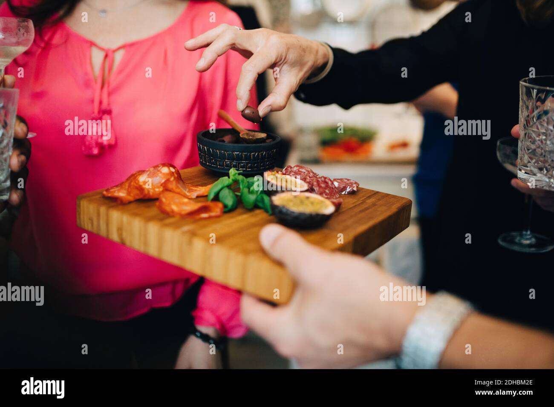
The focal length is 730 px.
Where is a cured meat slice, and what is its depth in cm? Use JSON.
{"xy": [154, 184], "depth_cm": 65.9}
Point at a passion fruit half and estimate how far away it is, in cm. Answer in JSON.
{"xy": [301, 209], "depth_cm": 61.2}
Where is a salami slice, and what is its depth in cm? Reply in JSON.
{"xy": [188, 206], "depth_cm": 62.4}
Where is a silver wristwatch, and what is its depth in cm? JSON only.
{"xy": [432, 331], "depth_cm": 51.9}
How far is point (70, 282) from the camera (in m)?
0.77
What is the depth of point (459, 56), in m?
0.85
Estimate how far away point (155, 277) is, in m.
0.77
